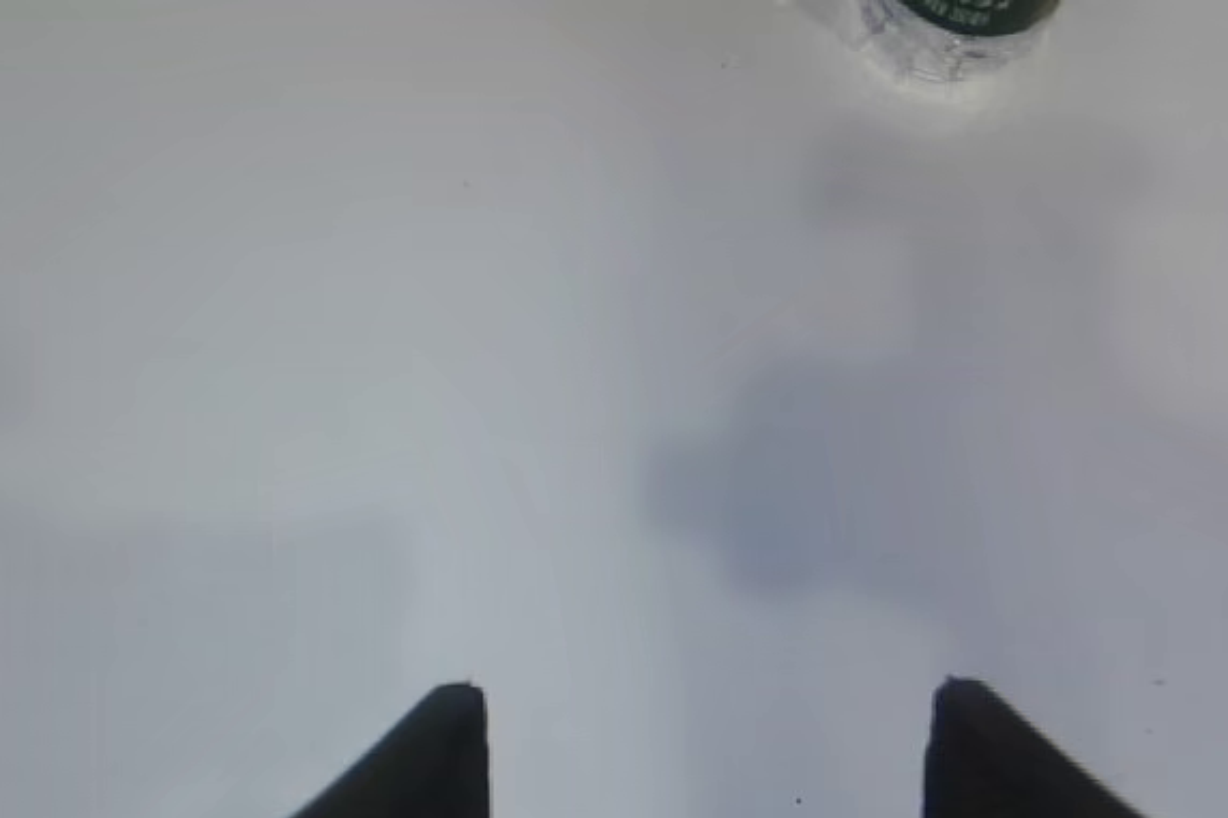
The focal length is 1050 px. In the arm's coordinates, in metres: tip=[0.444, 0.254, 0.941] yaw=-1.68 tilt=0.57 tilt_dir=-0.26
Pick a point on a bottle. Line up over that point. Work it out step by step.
Bottle: pixel (947, 41)
Spot straight below the gripper: (636, 716)
Gap right in the picture ~ 0.083 m
Gap up in the picture ~ 0.190 m
Picture right, in the arm's axes = (cos(yaw), sin(yaw)) = (cos(-1.68), sin(-1.68)) = (-0.109, -0.994)
Picture up, in the arm's axes = (-sin(yaw), cos(yaw)) = (0.994, -0.109)
Move = gap right * picture right + gap up * picture up = 0.083 * (-0.109, -0.994) + 0.190 * (0.994, -0.109) = (0.180, -0.103) m
New position = tip + move = (0.444, 0.254) + (0.180, -0.103) = (0.624, 0.151) m
Length of the move = sqrt(0.180**2 + (-0.103)**2) = 0.207 m
Already lined up (within 0.02 m)? 0.207 >= 0.02, so no
